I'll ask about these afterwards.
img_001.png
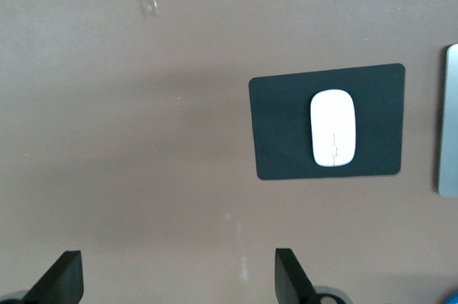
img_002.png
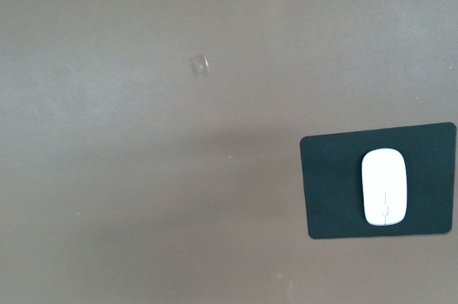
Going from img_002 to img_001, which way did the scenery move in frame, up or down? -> Up
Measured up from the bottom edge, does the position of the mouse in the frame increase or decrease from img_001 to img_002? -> Decrease
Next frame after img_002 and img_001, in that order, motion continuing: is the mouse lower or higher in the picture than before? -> Higher
